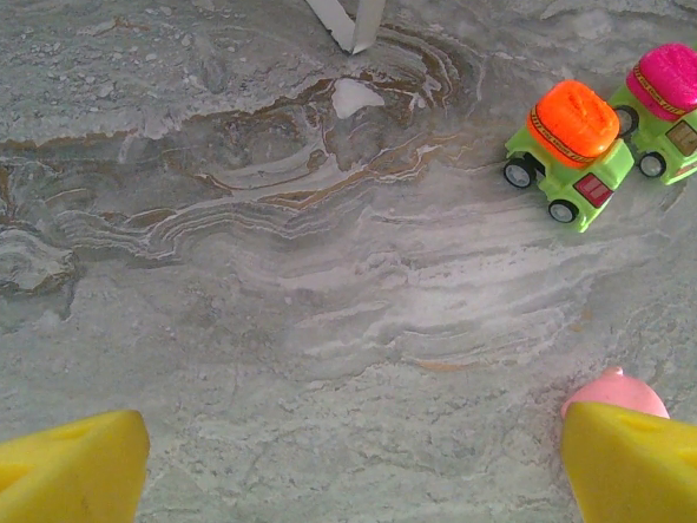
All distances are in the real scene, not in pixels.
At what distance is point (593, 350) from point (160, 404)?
158mm

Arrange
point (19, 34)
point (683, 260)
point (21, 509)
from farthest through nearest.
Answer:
point (683, 260)
point (19, 34)
point (21, 509)

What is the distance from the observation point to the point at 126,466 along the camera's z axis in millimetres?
86

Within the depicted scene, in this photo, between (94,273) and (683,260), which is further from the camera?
(683,260)

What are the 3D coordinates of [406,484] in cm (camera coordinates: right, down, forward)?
(1.9, 7.4, 15.3)

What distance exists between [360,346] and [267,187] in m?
0.069

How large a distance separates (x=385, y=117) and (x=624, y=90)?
0.106 metres

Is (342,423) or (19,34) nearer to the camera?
(342,423)

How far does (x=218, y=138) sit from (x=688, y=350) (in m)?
0.203

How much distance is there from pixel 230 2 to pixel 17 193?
0.115 m

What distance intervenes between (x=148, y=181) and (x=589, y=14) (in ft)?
0.734

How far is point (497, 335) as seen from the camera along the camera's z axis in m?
0.173

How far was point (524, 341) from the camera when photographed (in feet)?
0.571

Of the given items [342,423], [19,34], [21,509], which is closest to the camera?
[21,509]

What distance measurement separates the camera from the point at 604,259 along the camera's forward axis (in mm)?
190

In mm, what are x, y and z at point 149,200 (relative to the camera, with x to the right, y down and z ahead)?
(-72, -22, 166)

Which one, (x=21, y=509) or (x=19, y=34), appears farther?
(x=19, y=34)

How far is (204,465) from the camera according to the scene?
0.145 meters

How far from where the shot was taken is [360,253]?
0.568 feet

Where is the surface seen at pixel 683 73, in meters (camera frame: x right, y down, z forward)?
(0.132, -0.074, 0.180)

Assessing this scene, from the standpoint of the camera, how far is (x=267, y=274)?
0.542 feet

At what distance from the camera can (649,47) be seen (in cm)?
22.9

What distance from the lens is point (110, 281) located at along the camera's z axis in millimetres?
155
